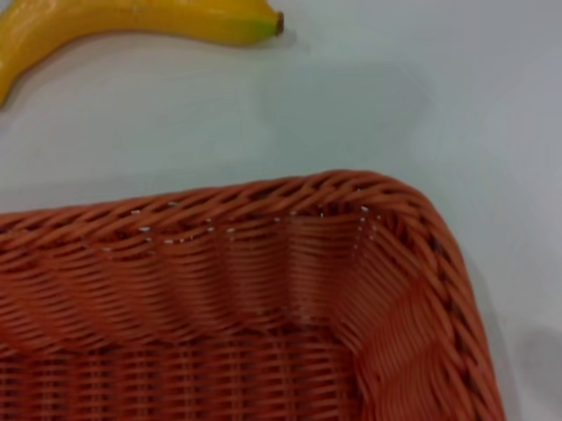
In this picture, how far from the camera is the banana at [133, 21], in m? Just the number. 0.351
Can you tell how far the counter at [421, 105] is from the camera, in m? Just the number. 0.333
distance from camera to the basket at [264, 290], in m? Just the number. 0.257
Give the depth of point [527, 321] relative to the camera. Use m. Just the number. 0.279
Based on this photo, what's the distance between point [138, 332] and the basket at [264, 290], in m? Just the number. 0.070
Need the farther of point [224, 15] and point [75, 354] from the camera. point [224, 15]
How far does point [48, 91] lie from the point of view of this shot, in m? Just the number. 0.363
